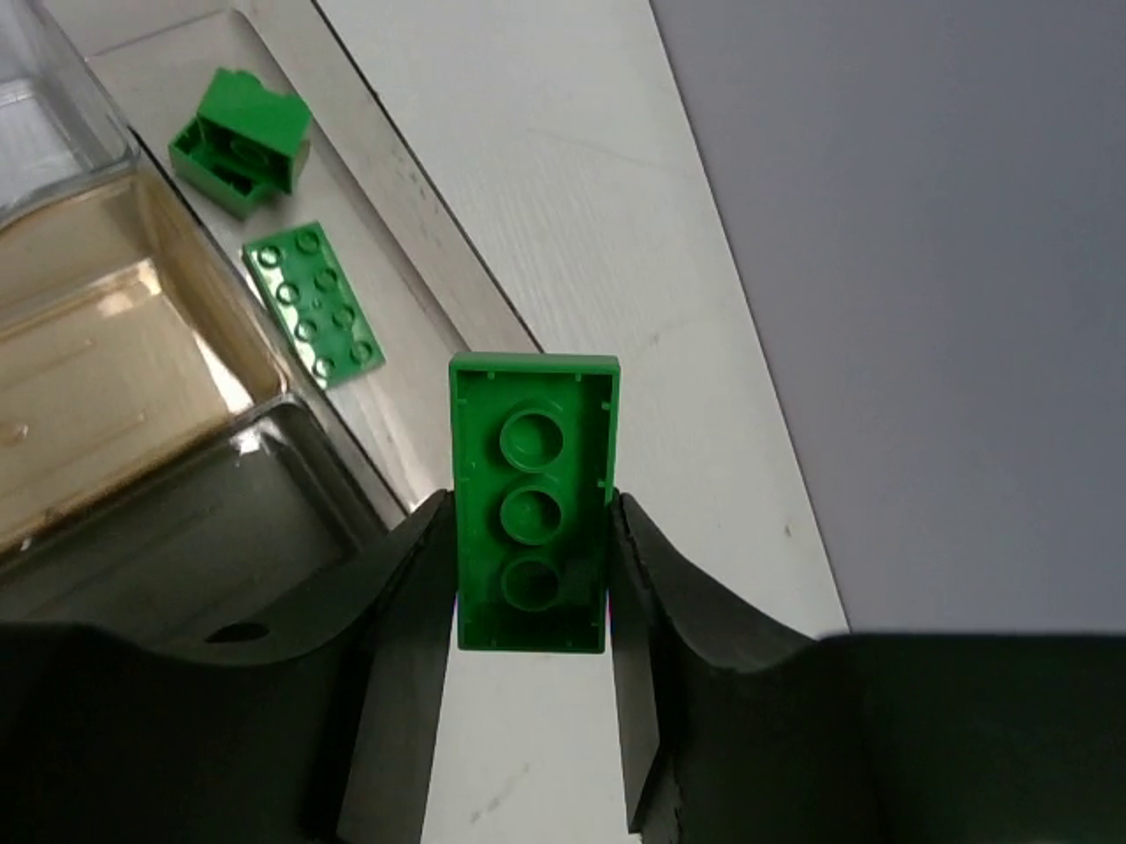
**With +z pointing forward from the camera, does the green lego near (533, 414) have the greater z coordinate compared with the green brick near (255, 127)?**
No

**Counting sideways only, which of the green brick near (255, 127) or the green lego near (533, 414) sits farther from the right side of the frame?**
The green brick

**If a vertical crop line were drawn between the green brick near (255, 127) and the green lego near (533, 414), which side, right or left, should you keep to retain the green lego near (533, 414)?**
Right

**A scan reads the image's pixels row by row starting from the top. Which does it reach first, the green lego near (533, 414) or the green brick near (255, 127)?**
The green brick

